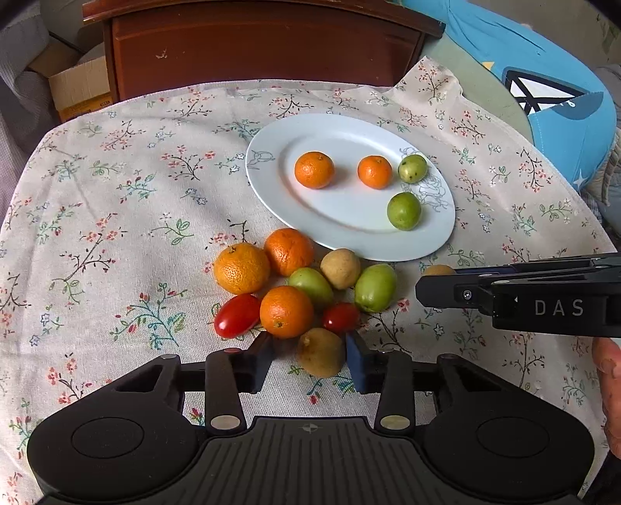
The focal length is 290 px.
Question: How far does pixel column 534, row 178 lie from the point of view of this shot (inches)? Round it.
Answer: 10 inches.

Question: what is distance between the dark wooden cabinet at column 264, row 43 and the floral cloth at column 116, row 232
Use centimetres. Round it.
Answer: 29 centimetres.

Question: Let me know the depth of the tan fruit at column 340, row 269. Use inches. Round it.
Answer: 7 inches.

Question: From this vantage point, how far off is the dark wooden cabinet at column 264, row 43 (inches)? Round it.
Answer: 11 inches.

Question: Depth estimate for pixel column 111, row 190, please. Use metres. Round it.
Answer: 0.21 metres.

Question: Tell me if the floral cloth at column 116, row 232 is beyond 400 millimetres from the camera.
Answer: No.

